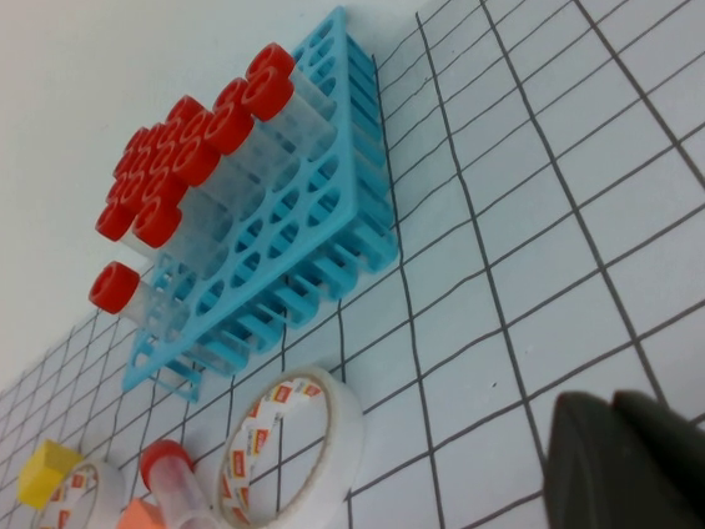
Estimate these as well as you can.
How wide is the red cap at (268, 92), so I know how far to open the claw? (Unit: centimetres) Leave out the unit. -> 2.6
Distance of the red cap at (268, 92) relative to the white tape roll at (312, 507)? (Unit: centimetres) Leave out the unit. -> 21.0
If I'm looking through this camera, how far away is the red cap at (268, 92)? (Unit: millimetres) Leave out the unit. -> 403
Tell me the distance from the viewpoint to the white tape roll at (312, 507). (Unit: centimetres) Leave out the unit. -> 31.8
